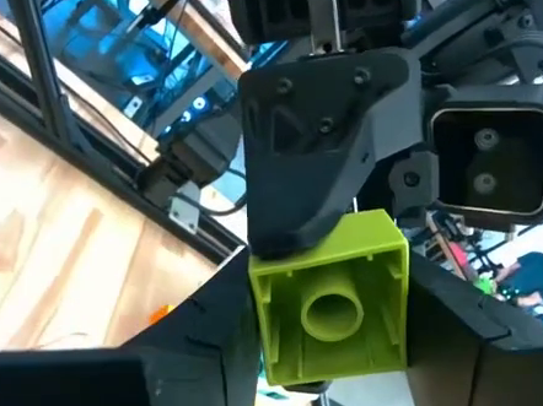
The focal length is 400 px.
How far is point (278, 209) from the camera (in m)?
0.090
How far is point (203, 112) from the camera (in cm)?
51.9
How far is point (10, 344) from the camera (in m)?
0.333
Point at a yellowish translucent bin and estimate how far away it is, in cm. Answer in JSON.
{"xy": [329, 292], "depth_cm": 8.4}
